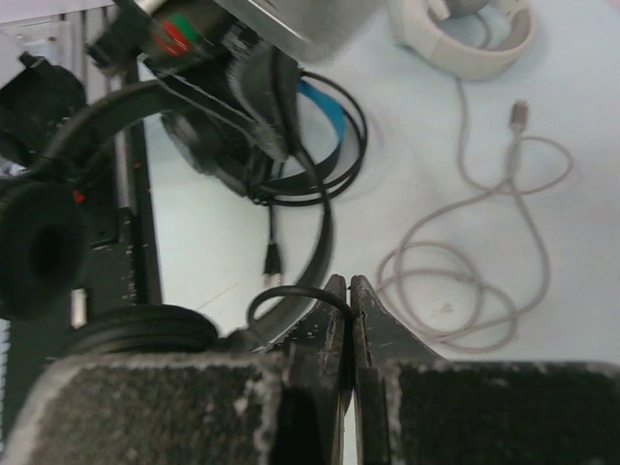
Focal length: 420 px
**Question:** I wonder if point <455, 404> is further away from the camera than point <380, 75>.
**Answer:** No

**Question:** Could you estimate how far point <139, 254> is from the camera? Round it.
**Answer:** 46 centimeters

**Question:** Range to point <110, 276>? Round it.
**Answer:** 44 centimeters

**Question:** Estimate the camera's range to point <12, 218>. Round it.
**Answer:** 20 centimeters

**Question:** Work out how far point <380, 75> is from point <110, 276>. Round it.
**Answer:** 41 centimeters

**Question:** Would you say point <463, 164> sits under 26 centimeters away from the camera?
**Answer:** No

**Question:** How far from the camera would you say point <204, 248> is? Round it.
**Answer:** 45 centimeters

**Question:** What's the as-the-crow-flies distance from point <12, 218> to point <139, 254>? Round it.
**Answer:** 27 centimeters

